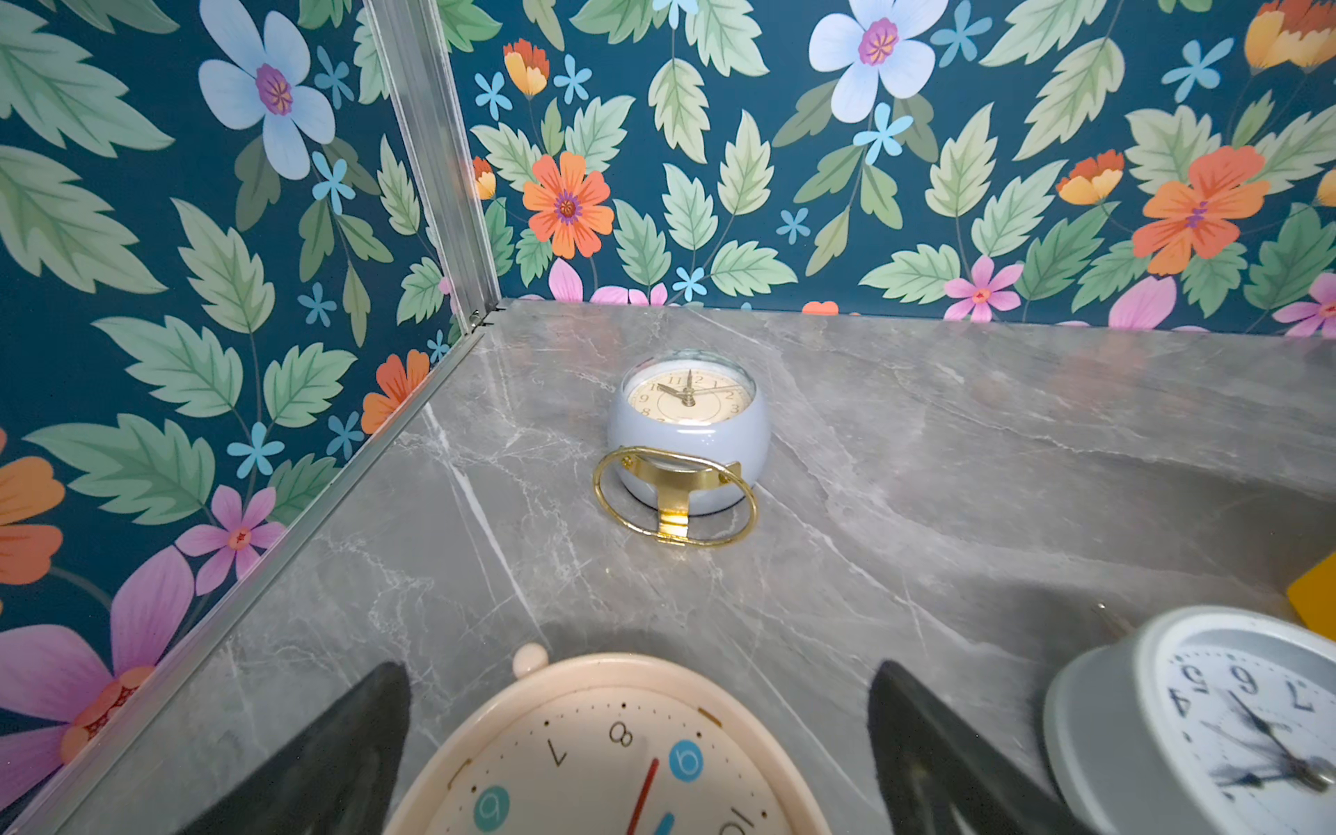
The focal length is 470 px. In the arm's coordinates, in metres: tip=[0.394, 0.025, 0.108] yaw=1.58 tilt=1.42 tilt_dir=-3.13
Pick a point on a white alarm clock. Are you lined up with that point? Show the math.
White alarm clock: at (1190, 717)
Going straight down, the gripper lands at: (653, 818)
Offset right in the picture ≈ 0.159 m
Offset up in the picture ≈ 0.015 m
Picture right, in the arm's axes = (cos(yaw), sin(yaw)) = (cos(1.58), sin(1.58)) = (-0.009, 1.000)
Picture up, in the arm's axes = (-sin(yaw), cos(yaw)) = (-1.000, -0.009)
Move = offset right × picture right + offset up × picture up = 0.159 × (-0.009, 1.000) + 0.015 × (-1.000, -0.009) = (-0.016, 0.159) m
Target = tip + move = (0.394, 0.025) + (-0.016, 0.159) = (0.378, 0.184) m
Length of the move = √((-0.016)² + 0.159²) = 0.160 m
Lined up (within 0.02 m)? 0.160 ≥ 0.02, so no
